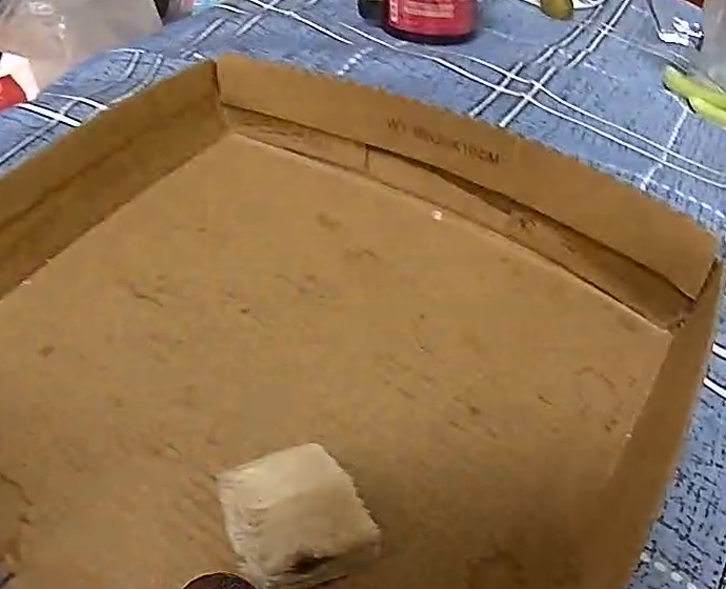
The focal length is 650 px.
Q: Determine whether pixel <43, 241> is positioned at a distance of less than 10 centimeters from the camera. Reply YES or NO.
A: NO
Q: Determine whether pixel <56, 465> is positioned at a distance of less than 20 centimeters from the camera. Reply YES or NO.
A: YES
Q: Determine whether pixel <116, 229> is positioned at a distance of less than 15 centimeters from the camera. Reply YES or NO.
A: NO
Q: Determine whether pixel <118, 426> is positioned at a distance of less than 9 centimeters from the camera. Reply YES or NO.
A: NO
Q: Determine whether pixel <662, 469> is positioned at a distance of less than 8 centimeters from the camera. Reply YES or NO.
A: NO
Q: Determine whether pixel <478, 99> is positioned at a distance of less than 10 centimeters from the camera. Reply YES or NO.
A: NO
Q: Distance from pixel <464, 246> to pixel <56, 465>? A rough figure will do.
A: 15 centimeters
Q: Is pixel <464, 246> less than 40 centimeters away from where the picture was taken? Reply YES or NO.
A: YES
